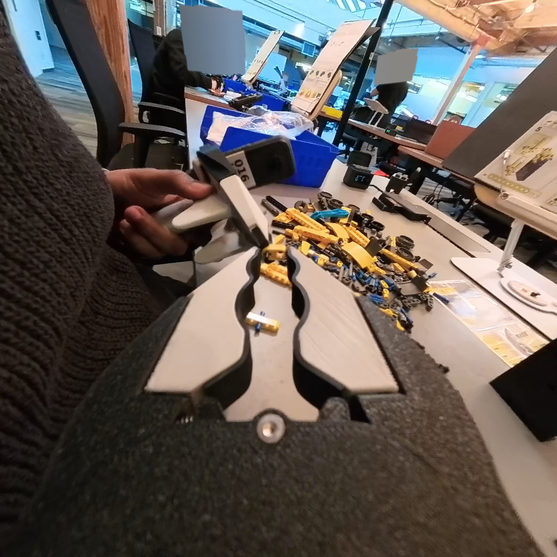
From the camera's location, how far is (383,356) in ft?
0.240

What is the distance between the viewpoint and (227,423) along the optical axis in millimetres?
54

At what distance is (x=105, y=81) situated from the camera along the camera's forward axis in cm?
102.5

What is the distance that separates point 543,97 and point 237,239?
1.914 feet

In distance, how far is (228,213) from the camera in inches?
6.63

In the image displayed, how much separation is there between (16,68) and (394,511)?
7.43 inches

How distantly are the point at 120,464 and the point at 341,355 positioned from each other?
0.057m

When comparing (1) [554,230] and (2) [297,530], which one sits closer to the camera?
(2) [297,530]

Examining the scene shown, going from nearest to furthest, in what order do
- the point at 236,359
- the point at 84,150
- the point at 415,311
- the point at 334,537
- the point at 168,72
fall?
the point at 334,537, the point at 236,359, the point at 84,150, the point at 415,311, the point at 168,72

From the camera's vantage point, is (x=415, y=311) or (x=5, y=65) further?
(x=415, y=311)

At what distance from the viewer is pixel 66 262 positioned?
0.100 metres

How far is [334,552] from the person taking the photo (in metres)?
0.038

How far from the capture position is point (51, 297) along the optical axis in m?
0.089

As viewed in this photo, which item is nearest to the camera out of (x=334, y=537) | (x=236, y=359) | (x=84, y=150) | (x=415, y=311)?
(x=334, y=537)

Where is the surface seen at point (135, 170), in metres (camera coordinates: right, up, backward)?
(-0.121, 0.092, -0.206)

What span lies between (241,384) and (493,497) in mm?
58

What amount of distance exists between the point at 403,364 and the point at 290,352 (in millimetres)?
170

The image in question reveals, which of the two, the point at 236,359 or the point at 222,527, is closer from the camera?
the point at 222,527

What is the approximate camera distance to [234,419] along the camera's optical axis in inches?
6.97

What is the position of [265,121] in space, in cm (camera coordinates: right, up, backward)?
(-2.9, 34.4, -53.2)

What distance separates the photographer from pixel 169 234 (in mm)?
213

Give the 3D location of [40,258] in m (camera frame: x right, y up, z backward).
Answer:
(-0.085, 0.007, -0.088)

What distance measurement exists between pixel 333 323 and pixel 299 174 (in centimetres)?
58.1
